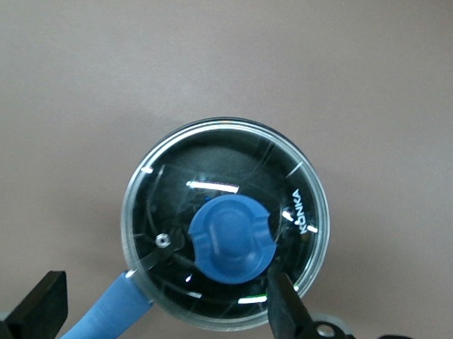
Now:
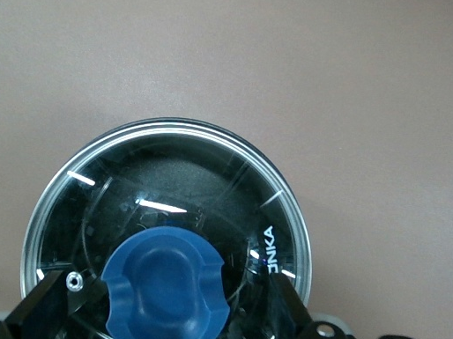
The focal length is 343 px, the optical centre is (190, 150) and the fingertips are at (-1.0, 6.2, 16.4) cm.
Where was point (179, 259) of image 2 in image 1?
[239, 214]
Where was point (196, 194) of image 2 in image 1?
[237, 171]
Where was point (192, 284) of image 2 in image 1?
[249, 231]
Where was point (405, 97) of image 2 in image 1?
[396, 77]
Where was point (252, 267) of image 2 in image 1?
[284, 224]
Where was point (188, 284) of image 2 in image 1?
[246, 231]
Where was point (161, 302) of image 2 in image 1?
[230, 244]
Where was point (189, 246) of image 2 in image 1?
[245, 205]
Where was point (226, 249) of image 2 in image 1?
[269, 207]
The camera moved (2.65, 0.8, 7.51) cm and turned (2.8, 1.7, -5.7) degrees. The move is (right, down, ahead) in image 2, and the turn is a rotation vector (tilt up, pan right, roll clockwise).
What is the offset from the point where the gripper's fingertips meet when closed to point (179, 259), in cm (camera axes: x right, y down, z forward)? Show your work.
In image 1: (239, 214)
Lens distortion: small
Corrected for the turn = (239, 214) rotated by (-2.8, -1.7, 5.7) degrees = (222, 235)
Shift in x = 222 - 179 = 43 px
Pixels from centre = 222 - 190 = 32 px
Depth = (focal length · move right - pixels from centre · move ahead) / shift = (343 · 2.65 - 32 · 7.51) / 43 = (908.95 - 240.32) / 43 = 668.63 / 43 = 15.5 cm
Right of the camera = (x - centre x) · depth / focal length = (179 - 190) · 15.5 / 343 = -0.5 cm
Down from the camera = (y - centre y) · depth / focal length = (259 - 150) · 15.5 / 343 = 4.9 cm
From the fingertips = (right, down, depth) - fingertips = (-0.5, 4.9, 15.5) - (-1.0, 6.2, 16.4) = (0.5, -1.3, -0.9) cm
Between the fingers? maybe
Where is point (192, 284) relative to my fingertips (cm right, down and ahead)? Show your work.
In image 1: (249, 231)
Lens distortion: small
Corrected for the turn = (249, 231) rotated by (-2.8, -1.7, 5.7) degrees = (230, 254)
Shift in x = 230 - 192 = 38 px
Pixels from centre = 230 - 190 = 40 px
Depth = (focal length · move right - pixels from centre · move ahead) / shift = (343 · 2.65 - 40 · 7.51) / 38 = (908.95 - 300.4) / 38 = 608.55 / 38 = 16.0 cm
Right of the camera = (x - centre x) · depth / focal length = (192 - 190) · 16.0 / 343 = 0.1 cm
Down from the camera = (y - centre y) · depth / focal length = (284 - 150) · 16.0 / 343 = 6.3 cm
From the fingertips = (right, down, depth) - fingertips = (0.1, 6.3, 16.0) - (-1.0, 6.2, 16.4) = (1.1, 0.1, -0.4) cm
Between the fingers? yes
